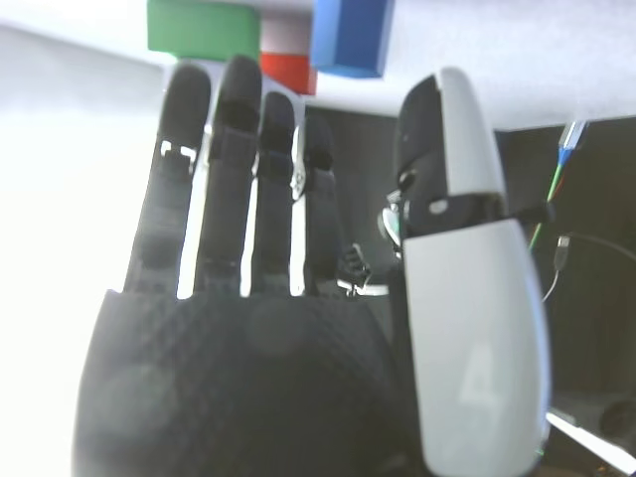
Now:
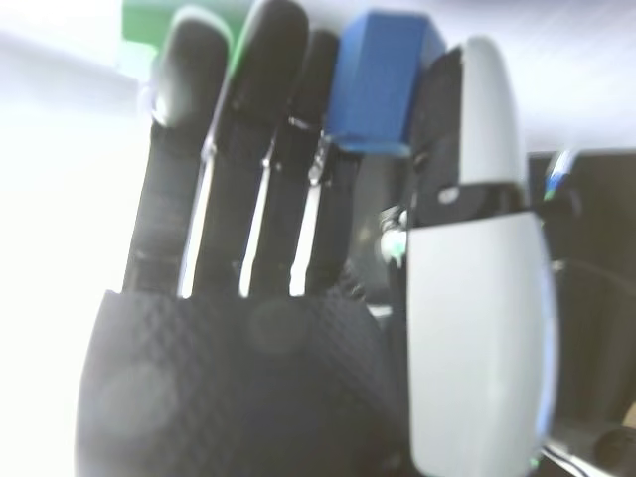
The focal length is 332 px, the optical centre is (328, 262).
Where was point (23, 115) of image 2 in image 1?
[64, 115]
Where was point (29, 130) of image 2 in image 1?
[69, 128]
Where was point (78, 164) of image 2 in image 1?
[112, 156]
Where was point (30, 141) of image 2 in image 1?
[71, 138]
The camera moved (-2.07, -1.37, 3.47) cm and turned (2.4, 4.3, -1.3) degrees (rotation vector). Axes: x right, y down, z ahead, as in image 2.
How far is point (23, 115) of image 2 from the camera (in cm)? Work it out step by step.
In image 1: (64, 115)
Lens distortion: too large to triangulate
Depth by eye: about 36.2 cm
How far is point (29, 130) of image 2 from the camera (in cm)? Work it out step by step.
In image 1: (69, 128)
Lens distortion: too large to triangulate
Depth by eye: about 37.3 cm
